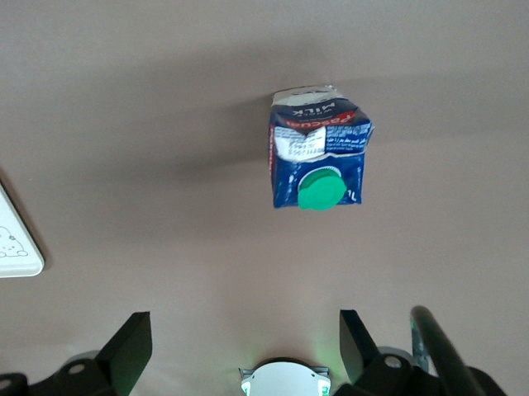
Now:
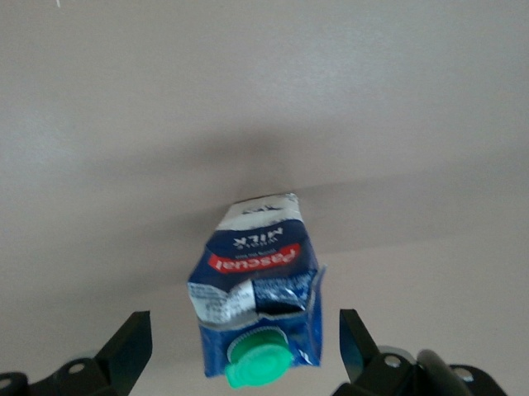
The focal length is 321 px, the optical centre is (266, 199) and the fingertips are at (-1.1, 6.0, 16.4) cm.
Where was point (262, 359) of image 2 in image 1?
[325, 188]
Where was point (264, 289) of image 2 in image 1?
[333, 134]
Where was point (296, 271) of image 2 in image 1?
[357, 123]
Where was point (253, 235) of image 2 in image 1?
[308, 108]
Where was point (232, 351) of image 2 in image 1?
[304, 180]
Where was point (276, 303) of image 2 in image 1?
[340, 146]
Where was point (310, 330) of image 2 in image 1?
[360, 172]
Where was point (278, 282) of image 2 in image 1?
[346, 128]
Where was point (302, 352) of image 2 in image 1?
[350, 192]
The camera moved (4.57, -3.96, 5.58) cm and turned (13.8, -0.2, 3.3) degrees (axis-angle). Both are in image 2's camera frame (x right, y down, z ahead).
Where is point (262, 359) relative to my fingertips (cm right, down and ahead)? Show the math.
Same point in image 1: (325, 188)
Lens distortion: small
With the camera's turn undone = (325, 188) rotated by (-13.8, 0.2, -3.3) degrees = (329, 263)
Shift in y = 263 − 359 = -96 px
Pixels from centre = 263 − 199 = 64 px
Depth = (focal length × move down − pixels from centre × move ahead) / shift = (321 × (-3.96) − 64 × 5.58) / (-96) = (-1271.16 − 357.12) / (-96) = -1628.28 / (-96) = 17.0 cm
Right of the camera = (x − centre x) × depth / focal length = (262 − 266) × 17.0 / 321 = -0.2 cm
Down from the camera = (y − centre y) × depth / focal length = (359 − 199) × 17.0 / 321 = 8.5 cm
From the fingertips = (right, down, depth) − fingertips = (-0.2, 8.5, 17.0) − (-1.1, 6.0, 16.4) = (0.9, 2.5, 0.6) cm
If I closed now, would that point be between the fingertips? no
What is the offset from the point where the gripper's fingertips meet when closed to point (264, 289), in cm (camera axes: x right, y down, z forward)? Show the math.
Same point in image 1: (333, 134)
Lens distortion: small
With the camera's turn undone = (333, 134) rotated by (-13.8, 0.2, -3.3) degrees = (331, 208)
Shift in y = 208 − 289 = -81 px
Pixels from centre = 208 − 199 = 9 px
Depth = (focal length × move down − pixels from centre × move ahead) / shift = (321 × (-3.96) − 9 × 5.58) / (-81) = (-1271.16 − 50.22) / (-81) = -1321.38 / (-81) = 16.3 cm
Right of the camera = (x − centre x) × depth / focal length = (264 − 266) × 16.3 / 321 = -0.1 cm
Down from the camera = (y − centre y) × depth / focal length = (289 − 199) × 16.3 / 321 = 4.6 cm
From the fingertips = (right, down, depth) − fingertips = (-0.1, 4.6, 16.3) − (-1.1, 6.0, 16.4) = (1.0, -1.4, -0.1) cm
If I closed now, would that point be between the fingertips? maybe
